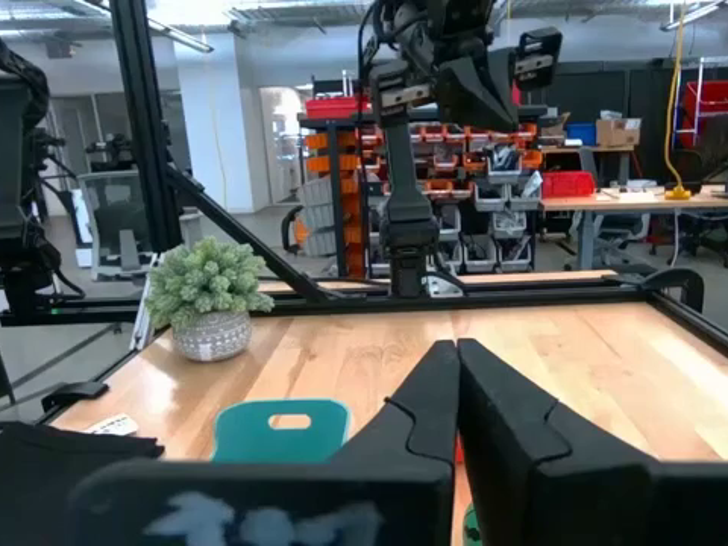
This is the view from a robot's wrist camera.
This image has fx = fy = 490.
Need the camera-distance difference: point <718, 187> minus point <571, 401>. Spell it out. Six feet.
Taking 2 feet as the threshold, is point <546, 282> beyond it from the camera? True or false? True.
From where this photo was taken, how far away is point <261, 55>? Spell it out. Sixteen feet.
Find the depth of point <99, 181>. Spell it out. Eleven feet.
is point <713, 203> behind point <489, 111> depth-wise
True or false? True.
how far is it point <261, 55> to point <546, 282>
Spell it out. Sixteen feet.
